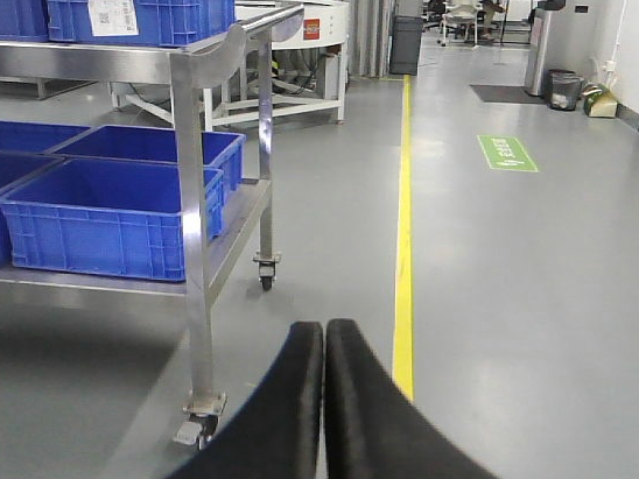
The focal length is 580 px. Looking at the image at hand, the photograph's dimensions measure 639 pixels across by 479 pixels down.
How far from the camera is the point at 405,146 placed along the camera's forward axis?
369.3cm

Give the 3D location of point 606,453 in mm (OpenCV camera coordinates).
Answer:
(680, 507, 1395)

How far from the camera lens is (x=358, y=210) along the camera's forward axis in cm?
269.7

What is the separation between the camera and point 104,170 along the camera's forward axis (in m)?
1.54

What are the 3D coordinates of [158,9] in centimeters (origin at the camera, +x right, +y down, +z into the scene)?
(-31.9, -45.5, 113.7)

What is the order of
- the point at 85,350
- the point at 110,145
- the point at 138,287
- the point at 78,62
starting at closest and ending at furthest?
the point at 78,62, the point at 138,287, the point at 85,350, the point at 110,145

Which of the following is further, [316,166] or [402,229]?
[316,166]

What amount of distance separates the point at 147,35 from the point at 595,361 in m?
1.50

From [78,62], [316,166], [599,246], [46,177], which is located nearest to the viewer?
[78,62]

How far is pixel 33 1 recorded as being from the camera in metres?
1.16

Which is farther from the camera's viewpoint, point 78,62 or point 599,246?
point 599,246

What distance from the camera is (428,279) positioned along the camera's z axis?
2.13 metres

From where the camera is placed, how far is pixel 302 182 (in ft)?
9.90

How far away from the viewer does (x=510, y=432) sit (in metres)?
1.45

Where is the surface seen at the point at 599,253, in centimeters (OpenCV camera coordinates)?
(114.9, 5.6, 238.2)

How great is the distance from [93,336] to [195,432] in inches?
24.06

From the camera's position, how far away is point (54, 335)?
174.5 centimetres

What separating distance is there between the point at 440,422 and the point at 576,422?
1.147 feet

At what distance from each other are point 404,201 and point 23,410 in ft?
6.17

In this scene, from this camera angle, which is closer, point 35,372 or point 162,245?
point 162,245

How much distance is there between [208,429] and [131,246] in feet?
1.48

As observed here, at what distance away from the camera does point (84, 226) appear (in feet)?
4.14

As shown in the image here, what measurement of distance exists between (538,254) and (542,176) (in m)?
1.03
